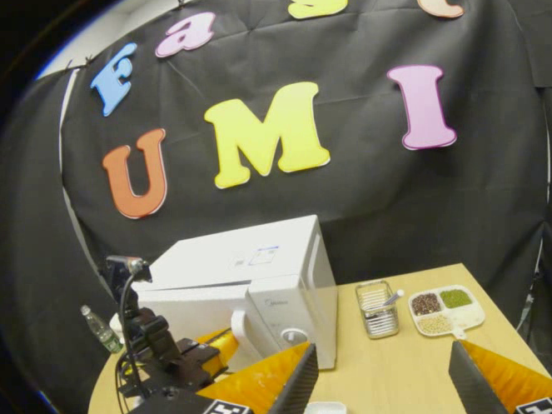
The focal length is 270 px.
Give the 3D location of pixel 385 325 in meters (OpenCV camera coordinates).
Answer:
(0.218, 0.284, 0.476)

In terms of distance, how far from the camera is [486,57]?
1.812 ft

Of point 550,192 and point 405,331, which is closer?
point 405,331

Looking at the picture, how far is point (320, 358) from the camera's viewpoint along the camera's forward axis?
412 mm

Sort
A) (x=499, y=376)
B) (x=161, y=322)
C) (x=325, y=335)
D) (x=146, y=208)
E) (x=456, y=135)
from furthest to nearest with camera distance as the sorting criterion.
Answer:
1. (x=146, y=208)
2. (x=456, y=135)
3. (x=325, y=335)
4. (x=161, y=322)
5. (x=499, y=376)

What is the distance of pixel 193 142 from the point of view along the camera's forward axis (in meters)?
0.830

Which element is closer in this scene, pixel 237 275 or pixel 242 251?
pixel 237 275

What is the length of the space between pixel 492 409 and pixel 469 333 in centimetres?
49.9

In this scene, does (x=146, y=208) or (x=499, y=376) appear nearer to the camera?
(x=499, y=376)

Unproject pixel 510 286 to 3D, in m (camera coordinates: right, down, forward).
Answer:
(0.875, 0.331, 0.682)

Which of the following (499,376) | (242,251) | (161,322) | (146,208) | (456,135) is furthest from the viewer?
(146,208)

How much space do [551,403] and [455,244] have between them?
2.807 feet

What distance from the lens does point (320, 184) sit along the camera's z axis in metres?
0.789

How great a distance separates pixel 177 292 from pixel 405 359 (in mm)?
457

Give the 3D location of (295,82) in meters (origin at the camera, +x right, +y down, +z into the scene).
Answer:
(0.025, -0.434, 0.753)

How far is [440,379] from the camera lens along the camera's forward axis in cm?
30.3

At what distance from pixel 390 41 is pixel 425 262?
85.8 cm

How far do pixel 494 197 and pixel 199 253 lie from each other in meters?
0.888

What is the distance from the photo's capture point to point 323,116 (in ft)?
2.478

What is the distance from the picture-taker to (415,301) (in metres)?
0.535

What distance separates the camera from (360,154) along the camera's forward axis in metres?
0.745

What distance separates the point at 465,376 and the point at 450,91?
0.851 metres

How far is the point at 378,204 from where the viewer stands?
75.8 centimetres
